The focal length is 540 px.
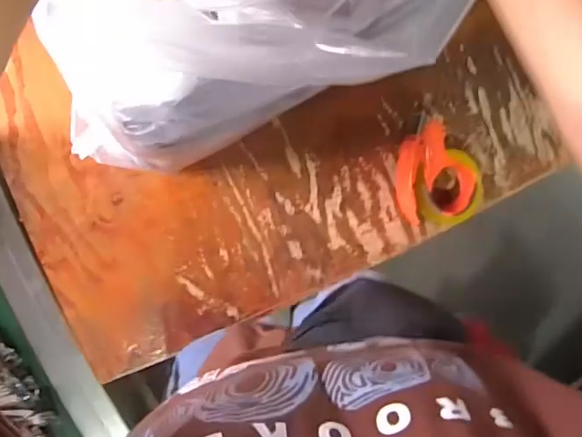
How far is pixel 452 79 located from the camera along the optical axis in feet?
2.669

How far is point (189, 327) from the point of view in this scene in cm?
78.3

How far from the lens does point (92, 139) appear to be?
0.699m

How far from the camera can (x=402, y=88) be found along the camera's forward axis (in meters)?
0.801

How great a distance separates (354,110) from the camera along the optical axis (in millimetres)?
789
